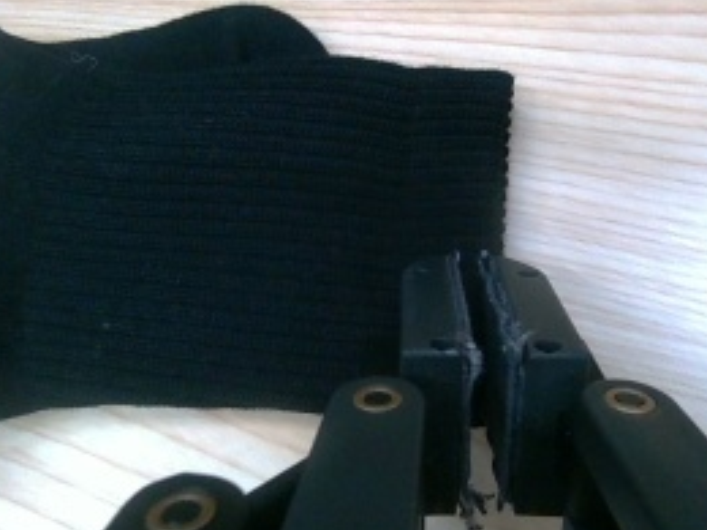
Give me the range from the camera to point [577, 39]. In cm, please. 13.0 cm
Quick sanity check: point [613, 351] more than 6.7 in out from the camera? nope
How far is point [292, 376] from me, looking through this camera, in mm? 98 mm
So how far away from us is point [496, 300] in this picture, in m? 0.085 m
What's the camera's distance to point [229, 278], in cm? 10.4 cm
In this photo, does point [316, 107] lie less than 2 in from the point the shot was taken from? nope
